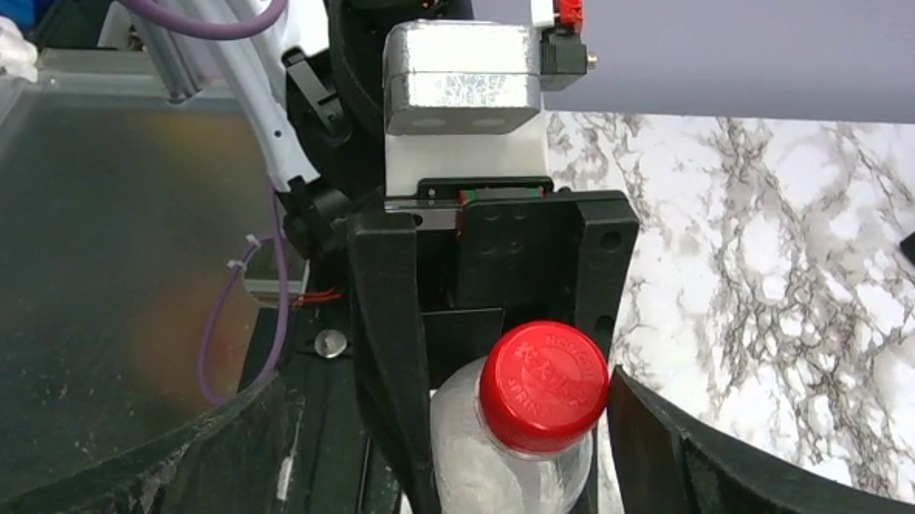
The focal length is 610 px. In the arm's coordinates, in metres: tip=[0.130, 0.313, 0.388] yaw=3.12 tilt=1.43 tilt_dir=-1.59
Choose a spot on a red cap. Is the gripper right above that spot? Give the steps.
Red cap: pixel (544, 380)
Spot straight below the gripper: (449, 466)
Error right in the image ≈ 0.024 m
Error up in the image ≈ 0.003 m
Image right, in the arm's axes = (cos(yaw), sin(yaw)) = (cos(3.12), sin(3.12)) = (-1.000, 0.022)
Image up, in the arm's axes = (-sin(yaw), cos(yaw)) = (-0.022, -1.000)
Move = error right * image right + error up * image up = 0.024 * (-1.000, 0.022) + 0.003 * (-0.022, -1.000) = (-0.024, -0.002) m
Goal = tip + move = (0.130, 0.313) + (-0.024, -0.002) = (0.106, 0.311) m
Distance to move = sqrt((-0.024)^2 + (-0.002)^2) = 0.024 m
Lined up (within 0.02 m)? 0.024 >= 0.02, so no
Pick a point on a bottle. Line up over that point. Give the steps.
Bottle: pixel (516, 417)
Spot straight below the gripper: (449, 466)
Error right in the image ≈ 0.017 m
Error up in the image ≈ -0.007 m (measured in the arm's xy plane; from this camera angle, the point appears above the landing spot)
Image right, in the arm's axes = (cos(yaw), sin(yaw)) = (cos(3.12), sin(3.12)) = (-1.000, 0.022)
Image up, in the arm's axes = (-sin(yaw), cos(yaw)) = (-0.022, -1.000)
Move = error right * image right + error up * image up = 0.017 * (-1.000, 0.022) + (-0.007) * (-0.022, -1.000) = (-0.017, 0.007) m
Goal = tip + move = (0.130, 0.313) + (-0.017, 0.007) = (0.113, 0.320) m
Distance to move = sqrt((-0.017)^2 + 0.007^2) = 0.018 m
Lined up before moving (within 0.02 m)? 0.018 < 0.02, so yes
